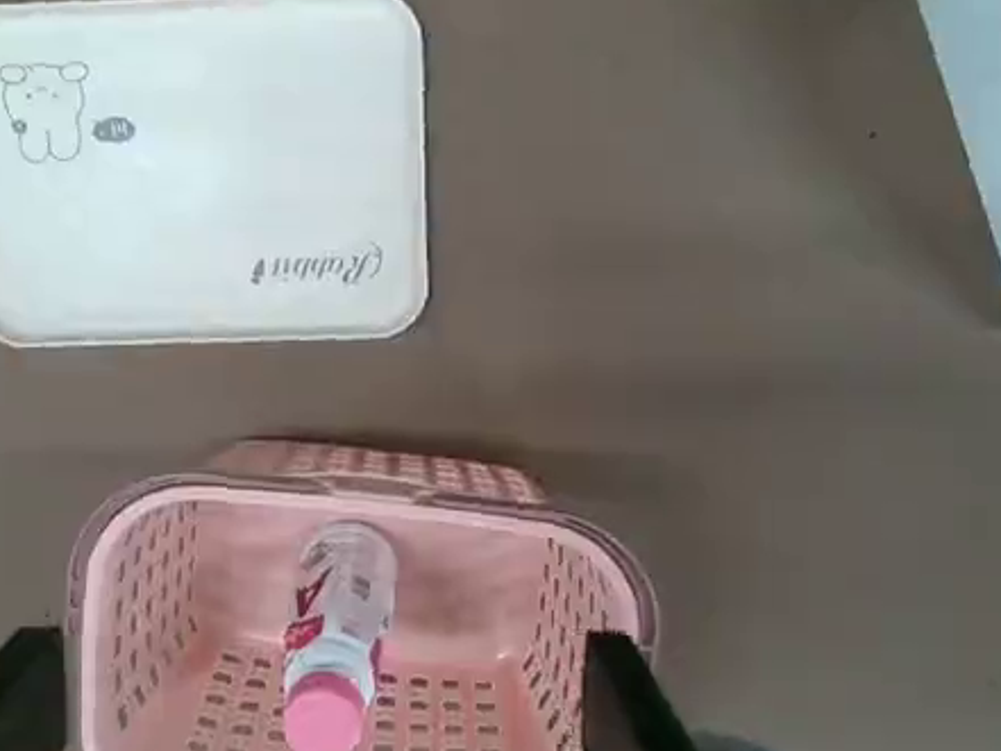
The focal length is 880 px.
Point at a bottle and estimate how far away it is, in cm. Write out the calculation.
Location: (339, 627)
Edges: (288, 632), (379, 650)
Size in the image = √((379 − 288)² + (650 − 632)²) = 93 px
Physical size ≈ 4.9 cm
Depth = focal length × physical size / size in the image = 880 × 4.9 / 93 = 46.4 cm
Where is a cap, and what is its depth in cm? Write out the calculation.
Location: (323, 713)
Edges: (284, 716), (362, 716)
Size in the image = 362 − 284 = 78 px
Physical size ≈ 3.7 cm
Depth = focal length × physical size / size in the image = 880 × 3.7 / 78 = 41.7 cm
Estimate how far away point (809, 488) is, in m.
0.600
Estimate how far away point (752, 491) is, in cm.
60.2
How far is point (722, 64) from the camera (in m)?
0.557
